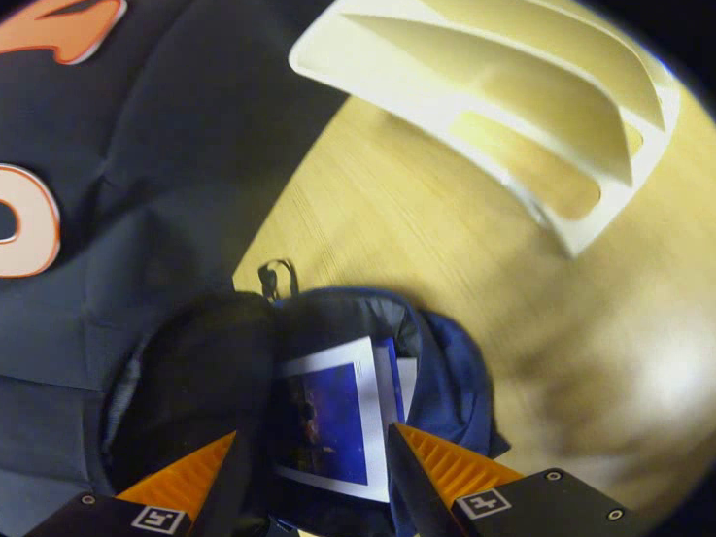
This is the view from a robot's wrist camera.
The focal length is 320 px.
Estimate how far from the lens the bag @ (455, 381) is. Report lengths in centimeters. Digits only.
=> 21.5
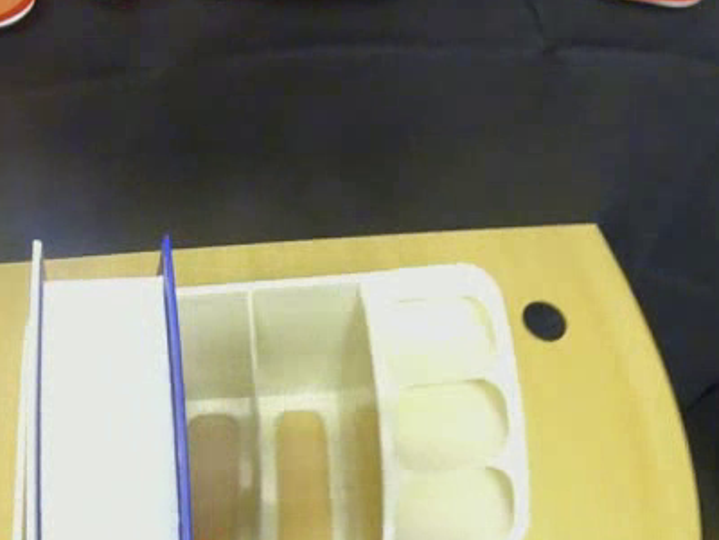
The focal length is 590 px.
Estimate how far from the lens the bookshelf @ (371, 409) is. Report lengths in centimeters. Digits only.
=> 39.3
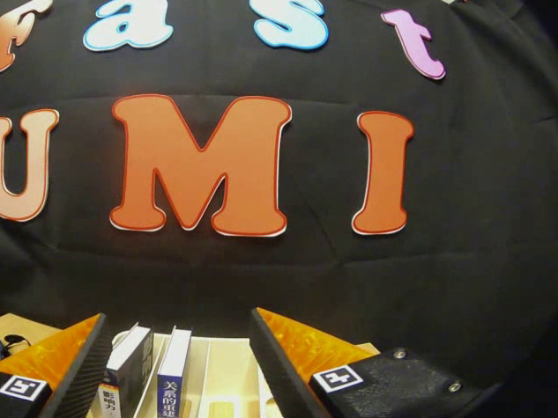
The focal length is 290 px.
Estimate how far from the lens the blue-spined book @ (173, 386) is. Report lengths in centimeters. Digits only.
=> 25.2
